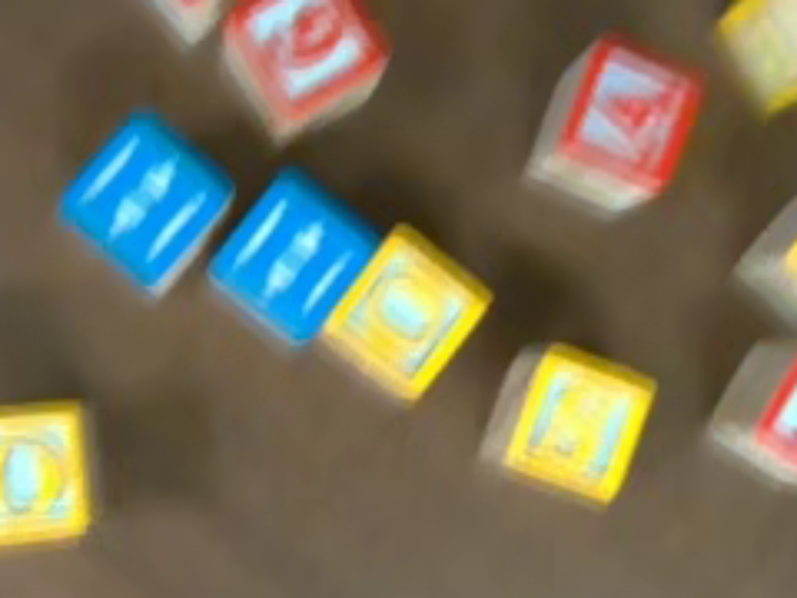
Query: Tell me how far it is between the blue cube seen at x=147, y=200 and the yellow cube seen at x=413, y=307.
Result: 70 millimeters.
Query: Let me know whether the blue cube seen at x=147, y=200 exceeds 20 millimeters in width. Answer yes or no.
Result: Yes.
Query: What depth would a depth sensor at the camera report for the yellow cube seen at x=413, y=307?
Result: 270 millimeters.
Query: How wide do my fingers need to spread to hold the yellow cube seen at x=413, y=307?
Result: 29 millimeters.
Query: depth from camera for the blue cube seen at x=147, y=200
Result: 261 millimeters.
